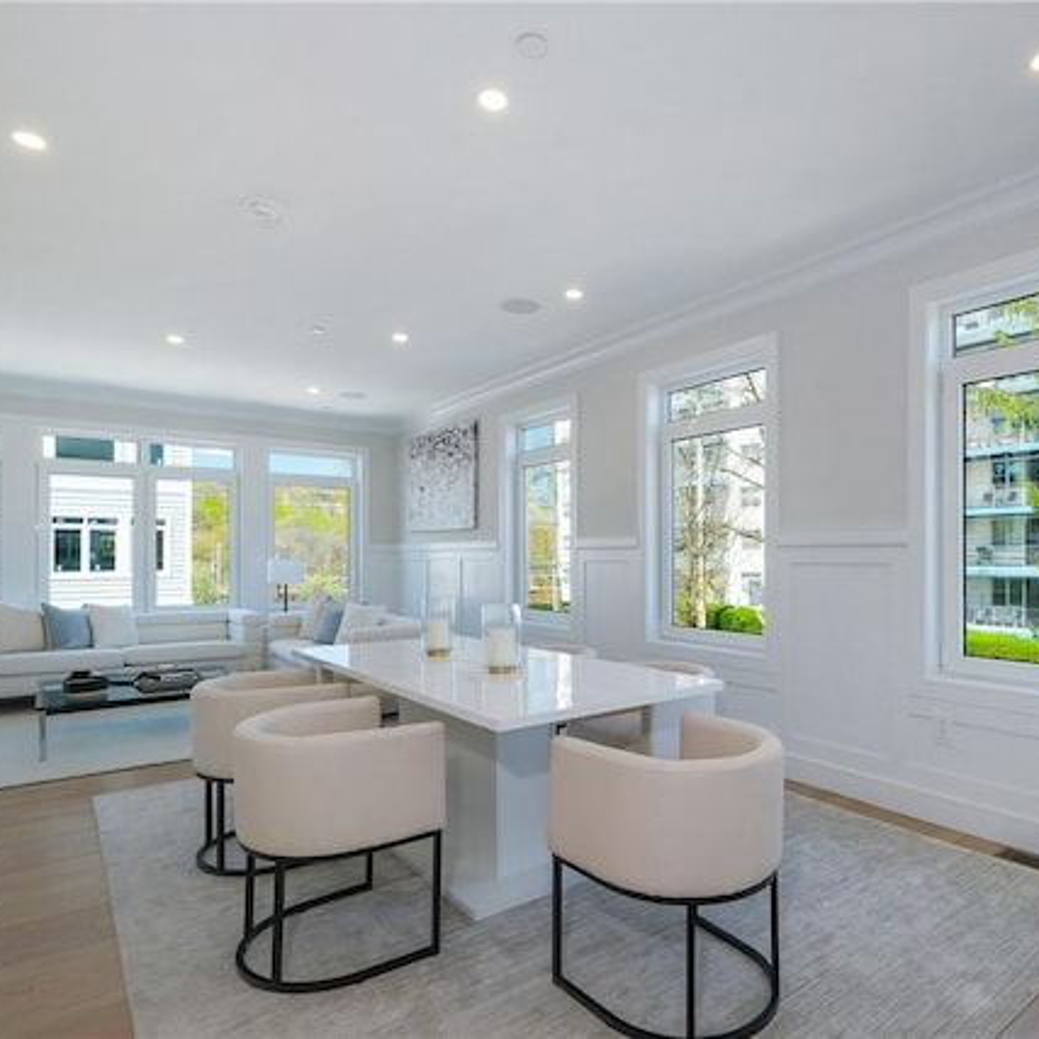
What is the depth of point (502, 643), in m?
2.646
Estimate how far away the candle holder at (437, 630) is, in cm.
299.6
